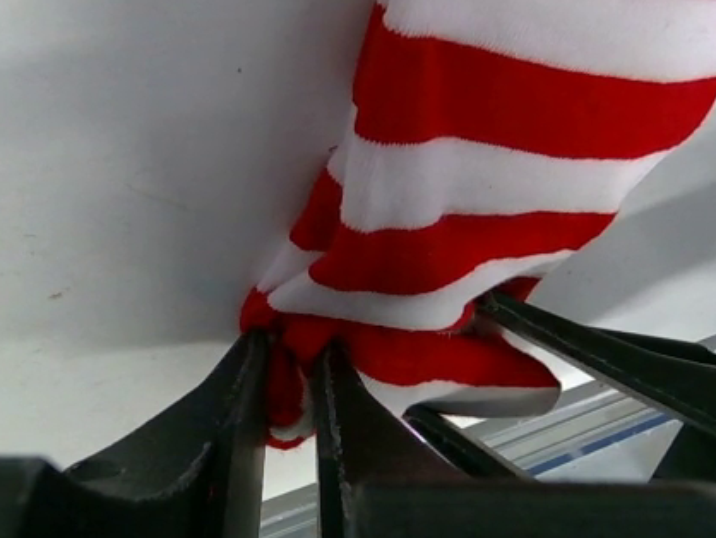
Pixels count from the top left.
the fabric at x=572, y=2 sideways distance from gripper: Right 4 cm
